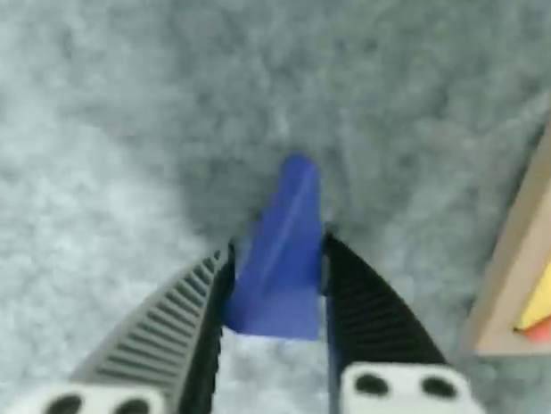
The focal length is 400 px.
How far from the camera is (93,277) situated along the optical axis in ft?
0.368

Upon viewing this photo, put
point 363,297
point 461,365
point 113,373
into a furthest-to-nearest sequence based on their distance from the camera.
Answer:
1. point 461,365
2. point 363,297
3. point 113,373

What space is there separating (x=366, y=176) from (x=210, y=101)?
1.62 inches

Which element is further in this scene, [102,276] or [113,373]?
[102,276]

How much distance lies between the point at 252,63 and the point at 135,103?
2.7 cm

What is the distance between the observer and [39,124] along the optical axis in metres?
0.088

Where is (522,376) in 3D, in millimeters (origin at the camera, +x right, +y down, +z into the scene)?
(90, 61, 146)

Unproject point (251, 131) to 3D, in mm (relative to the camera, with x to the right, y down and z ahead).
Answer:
(-5, -17, 91)

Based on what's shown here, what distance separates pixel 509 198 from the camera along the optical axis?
0.344 feet

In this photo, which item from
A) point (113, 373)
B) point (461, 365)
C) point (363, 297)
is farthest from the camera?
point (461, 365)

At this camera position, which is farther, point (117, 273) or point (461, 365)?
point (461, 365)

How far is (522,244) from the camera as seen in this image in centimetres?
10.5

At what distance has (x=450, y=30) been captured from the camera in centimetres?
8.3

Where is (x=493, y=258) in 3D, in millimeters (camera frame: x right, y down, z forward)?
(62, 15, 114)

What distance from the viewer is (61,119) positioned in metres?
0.088

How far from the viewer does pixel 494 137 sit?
9.5cm

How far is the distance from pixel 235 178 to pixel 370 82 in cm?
3.7

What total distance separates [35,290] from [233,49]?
87 mm

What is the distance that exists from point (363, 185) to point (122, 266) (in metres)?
0.068

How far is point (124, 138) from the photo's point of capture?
91 mm

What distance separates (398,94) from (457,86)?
1.3 centimetres

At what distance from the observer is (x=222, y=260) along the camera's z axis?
109 millimetres
